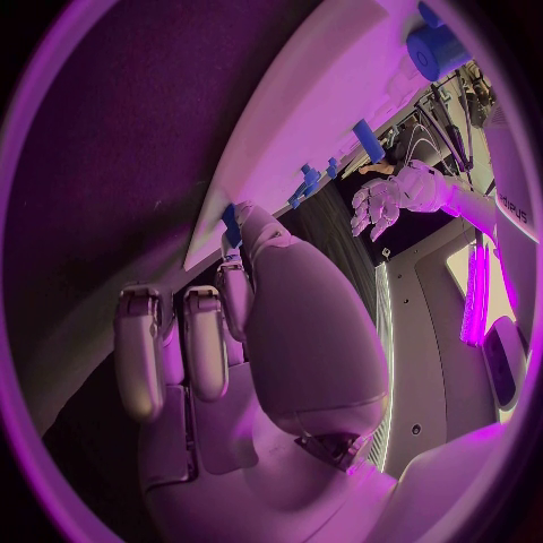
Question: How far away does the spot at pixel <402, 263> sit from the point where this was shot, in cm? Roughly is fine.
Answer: 224 cm.

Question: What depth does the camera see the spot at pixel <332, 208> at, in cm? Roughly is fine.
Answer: 171 cm.

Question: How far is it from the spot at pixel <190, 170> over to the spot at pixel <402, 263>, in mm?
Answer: 3428 mm.

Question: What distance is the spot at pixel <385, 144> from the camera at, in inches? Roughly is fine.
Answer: 41 in.

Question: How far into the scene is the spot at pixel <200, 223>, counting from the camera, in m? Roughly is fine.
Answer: 0.11 m.

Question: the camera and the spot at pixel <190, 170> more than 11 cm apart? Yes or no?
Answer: No.

